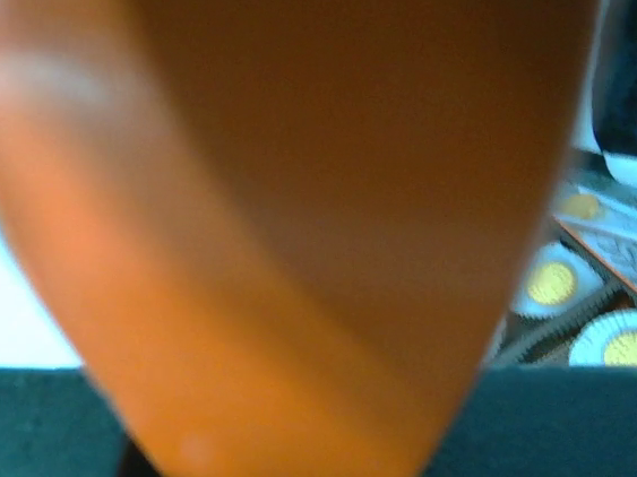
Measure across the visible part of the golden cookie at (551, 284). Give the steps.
Real size ≈ 4.9 cm
Edge pixels: (551, 262), (551, 305)
Size in pixels = 305 − 262 = 43 px
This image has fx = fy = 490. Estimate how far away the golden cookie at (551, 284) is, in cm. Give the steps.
Depth = focal length × real size / size in pixels = 490 × 4.9 / 43 = 55.8 cm
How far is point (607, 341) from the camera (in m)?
0.463
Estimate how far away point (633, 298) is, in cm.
46.9
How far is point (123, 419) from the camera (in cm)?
3.3
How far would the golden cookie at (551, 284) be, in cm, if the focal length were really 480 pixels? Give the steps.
Depth = focal length × real size / size in pixels = 480 × 4.9 / 43 = 54.7 cm
